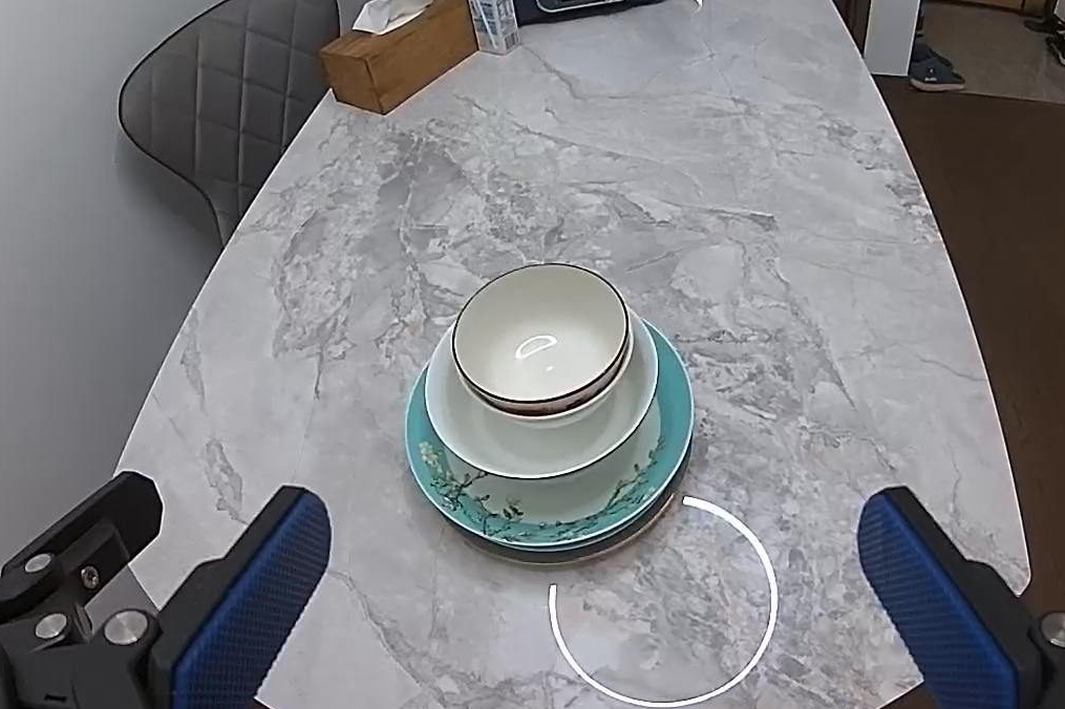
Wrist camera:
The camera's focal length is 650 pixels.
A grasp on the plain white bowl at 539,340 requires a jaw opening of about 11.7 centimetres.
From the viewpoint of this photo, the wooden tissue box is 78.0 centimetres away.
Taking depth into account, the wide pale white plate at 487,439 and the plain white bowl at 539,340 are 7.5 centimetres apart.
